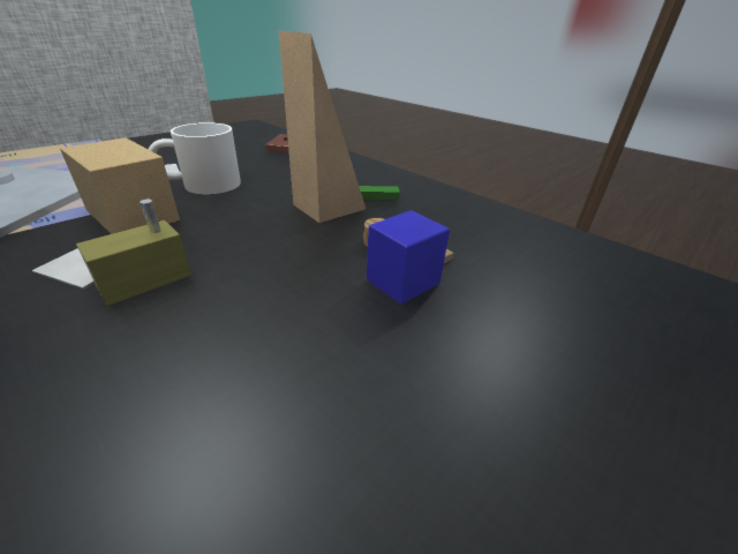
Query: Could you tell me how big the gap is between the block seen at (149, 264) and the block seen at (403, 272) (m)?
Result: 0.17 m.
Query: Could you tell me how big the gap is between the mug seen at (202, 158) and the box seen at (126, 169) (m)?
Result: 0.02 m.
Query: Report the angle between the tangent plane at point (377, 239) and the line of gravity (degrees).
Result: 0°.
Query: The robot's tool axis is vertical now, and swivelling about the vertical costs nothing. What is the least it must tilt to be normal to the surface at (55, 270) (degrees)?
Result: 1°.
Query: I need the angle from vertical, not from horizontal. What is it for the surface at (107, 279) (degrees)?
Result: 0°.
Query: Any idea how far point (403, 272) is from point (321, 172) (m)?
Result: 0.19 m.
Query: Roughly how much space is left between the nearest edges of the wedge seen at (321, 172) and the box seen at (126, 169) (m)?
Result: 0.14 m.
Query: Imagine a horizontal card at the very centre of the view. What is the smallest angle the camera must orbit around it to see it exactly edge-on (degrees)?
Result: 35°.
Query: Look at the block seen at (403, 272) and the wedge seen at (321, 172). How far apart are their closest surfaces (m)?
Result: 0.13 m.
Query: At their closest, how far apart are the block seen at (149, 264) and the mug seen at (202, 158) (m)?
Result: 0.18 m.
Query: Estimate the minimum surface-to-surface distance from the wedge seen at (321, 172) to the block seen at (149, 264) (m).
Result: 0.17 m.
